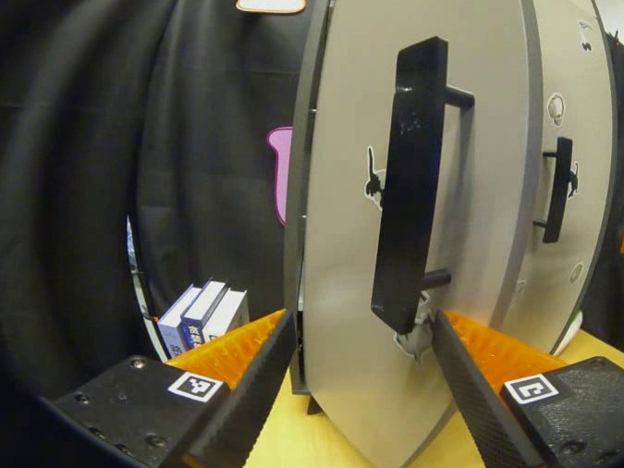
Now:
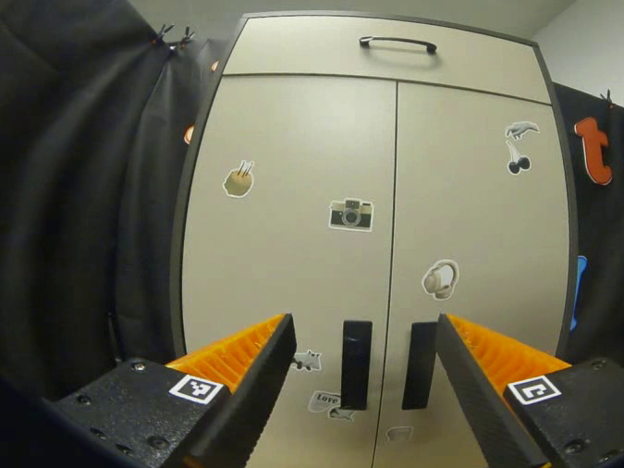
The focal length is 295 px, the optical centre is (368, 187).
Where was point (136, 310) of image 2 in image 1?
[162, 199]
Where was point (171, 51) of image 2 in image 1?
out of view
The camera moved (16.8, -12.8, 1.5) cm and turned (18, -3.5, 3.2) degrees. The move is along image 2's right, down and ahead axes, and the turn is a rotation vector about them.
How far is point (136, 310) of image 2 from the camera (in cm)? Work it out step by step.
In image 1: (162, 199)
Lens distortion: too large to triangulate
Depth by eye ≈ 50.2 cm
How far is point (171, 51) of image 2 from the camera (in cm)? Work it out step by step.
In image 1: out of view, so can't triangulate
Depth by eye ≈ 72.5 cm
